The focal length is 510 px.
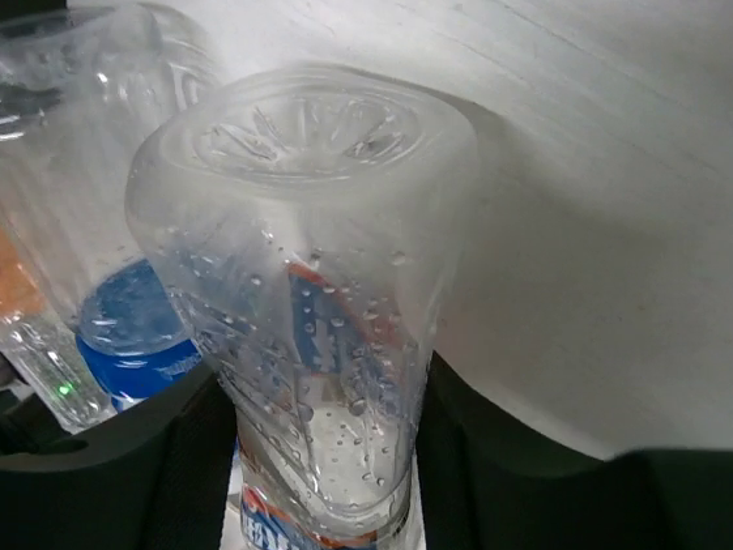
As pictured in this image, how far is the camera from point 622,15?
85 millimetres

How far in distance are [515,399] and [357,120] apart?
9.3 cm

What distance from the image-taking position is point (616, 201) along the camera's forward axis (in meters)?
0.10

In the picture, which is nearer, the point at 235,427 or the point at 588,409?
the point at 235,427

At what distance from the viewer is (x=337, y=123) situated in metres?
0.12

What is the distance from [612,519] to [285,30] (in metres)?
0.12

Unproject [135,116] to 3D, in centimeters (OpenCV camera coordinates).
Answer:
(-8.0, -5.5, 17.6)

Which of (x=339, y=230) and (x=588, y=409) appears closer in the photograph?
(x=339, y=230)

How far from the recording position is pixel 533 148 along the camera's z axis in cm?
10.6

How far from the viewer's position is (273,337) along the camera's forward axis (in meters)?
0.11

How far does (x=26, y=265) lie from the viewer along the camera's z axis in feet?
0.97

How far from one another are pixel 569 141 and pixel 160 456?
0.09 meters

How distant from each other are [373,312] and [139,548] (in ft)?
0.20

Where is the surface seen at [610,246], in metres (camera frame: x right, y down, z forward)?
(0.051, -0.006, 0.109)

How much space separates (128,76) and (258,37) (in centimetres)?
6.1

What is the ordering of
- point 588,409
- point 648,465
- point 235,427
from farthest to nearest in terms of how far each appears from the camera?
point 588,409
point 235,427
point 648,465

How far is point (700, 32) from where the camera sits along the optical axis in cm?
8.1

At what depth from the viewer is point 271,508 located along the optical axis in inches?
4.87

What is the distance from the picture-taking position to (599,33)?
3.49 inches

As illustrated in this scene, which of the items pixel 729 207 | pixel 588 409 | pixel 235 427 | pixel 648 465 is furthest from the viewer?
pixel 588 409

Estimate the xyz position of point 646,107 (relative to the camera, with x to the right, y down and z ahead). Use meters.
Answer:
(0.049, -0.029, 0.091)

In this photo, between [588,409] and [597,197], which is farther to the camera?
[588,409]
